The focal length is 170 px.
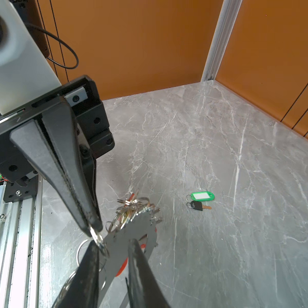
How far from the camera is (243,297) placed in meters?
0.302

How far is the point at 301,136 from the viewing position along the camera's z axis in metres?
0.597

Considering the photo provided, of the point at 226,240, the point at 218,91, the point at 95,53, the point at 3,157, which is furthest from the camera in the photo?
the point at 218,91

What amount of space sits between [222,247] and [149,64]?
62.7 cm

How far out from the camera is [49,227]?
306mm

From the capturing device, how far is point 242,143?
0.547 metres

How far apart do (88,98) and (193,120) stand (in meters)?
0.496

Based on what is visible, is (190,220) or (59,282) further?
(190,220)

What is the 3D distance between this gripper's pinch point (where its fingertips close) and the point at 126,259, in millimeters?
27

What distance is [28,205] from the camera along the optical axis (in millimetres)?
328

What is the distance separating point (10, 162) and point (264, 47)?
0.789m

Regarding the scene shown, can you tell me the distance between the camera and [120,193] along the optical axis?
0.384 m

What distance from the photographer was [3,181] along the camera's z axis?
13.85 inches

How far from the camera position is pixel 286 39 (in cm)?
60.6

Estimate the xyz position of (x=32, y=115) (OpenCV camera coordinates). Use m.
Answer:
(-0.084, -0.025, 0.104)

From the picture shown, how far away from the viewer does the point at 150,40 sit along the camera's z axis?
2.130 ft

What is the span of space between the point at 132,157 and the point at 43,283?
11.98 inches

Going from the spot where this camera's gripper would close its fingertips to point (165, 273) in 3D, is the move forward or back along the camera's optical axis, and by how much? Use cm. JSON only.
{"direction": "forward", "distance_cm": 20.7}

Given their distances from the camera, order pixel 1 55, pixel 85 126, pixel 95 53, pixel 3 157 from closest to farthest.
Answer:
pixel 1 55, pixel 3 157, pixel 85 126, pixel 95 53

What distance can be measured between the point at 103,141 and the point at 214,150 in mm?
408

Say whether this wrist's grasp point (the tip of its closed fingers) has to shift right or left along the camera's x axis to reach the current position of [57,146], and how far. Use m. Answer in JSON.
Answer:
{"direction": "left", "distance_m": 0.038}

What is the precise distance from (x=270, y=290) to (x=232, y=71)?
703mm

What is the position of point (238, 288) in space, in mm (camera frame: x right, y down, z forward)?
(122, 192, 309)

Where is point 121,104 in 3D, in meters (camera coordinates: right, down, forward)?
(-0.123, -0.176, 0.631)

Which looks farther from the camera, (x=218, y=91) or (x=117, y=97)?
(x=218, y=91)

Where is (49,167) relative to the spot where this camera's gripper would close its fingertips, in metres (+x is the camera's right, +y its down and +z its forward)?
(-0.039, -0.040, 0.002)

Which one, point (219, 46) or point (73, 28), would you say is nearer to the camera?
point (73, 28)
